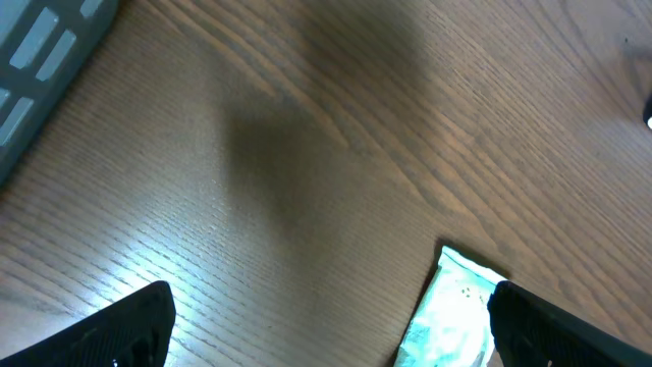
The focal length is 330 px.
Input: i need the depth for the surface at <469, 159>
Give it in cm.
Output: 27.7 centimetres
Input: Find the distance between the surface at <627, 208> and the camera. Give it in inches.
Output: 13.0 inches
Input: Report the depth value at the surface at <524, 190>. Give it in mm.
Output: 294 millimetres
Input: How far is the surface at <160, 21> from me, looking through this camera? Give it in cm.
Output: 21.1 centimetres
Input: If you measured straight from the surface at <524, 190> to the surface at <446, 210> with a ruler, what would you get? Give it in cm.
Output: 8.3 centimetres
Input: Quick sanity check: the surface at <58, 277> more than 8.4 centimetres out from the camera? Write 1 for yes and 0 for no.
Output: 1
